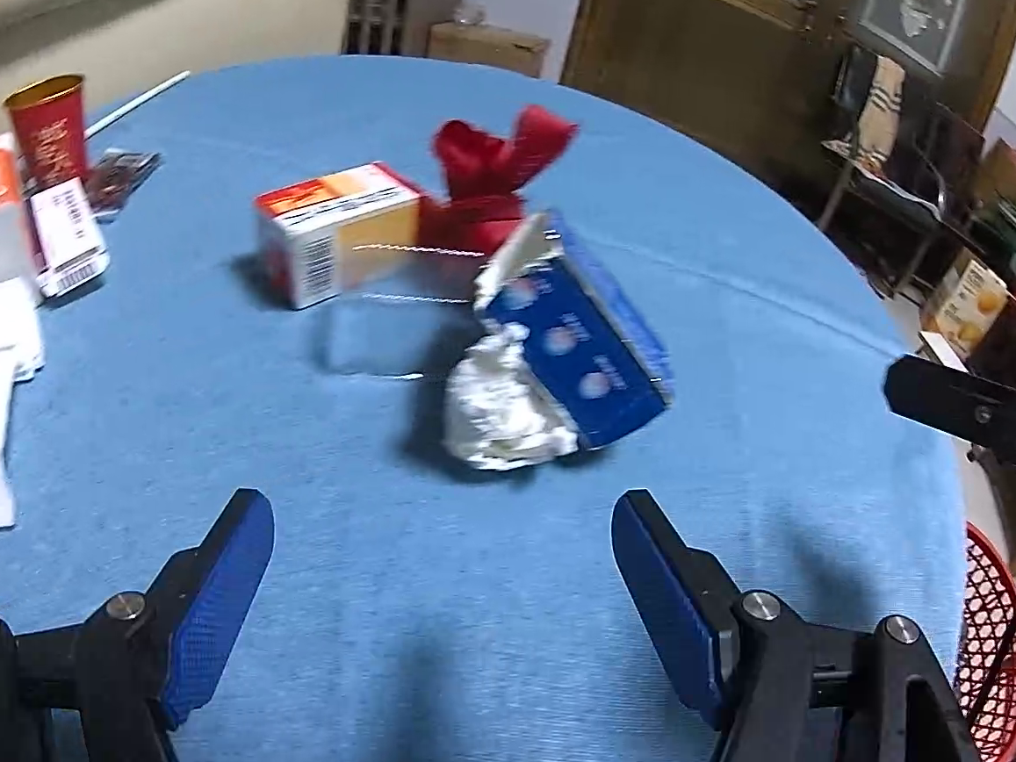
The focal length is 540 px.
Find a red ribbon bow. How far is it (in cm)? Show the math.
Pixel: (486, 171)
Endpoints: (433, 143), (522, 199)
Size in the image = √((522 - 433)² + (199 - 143)²) = 105 px
True size ≈ 5.5 cm
Depth = focal length · true size / size in the image = 540 · 5.5 / 105 = 28.3 cm
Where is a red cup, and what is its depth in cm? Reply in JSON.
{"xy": [46, 111], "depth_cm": 28.4}
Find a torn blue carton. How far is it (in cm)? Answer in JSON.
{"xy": [594, 353], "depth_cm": 20.2}
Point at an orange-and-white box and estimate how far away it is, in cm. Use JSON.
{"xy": [315, 226], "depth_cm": 25.0}
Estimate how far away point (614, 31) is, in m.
2.11
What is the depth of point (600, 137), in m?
0.54
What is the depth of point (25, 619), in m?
0.14
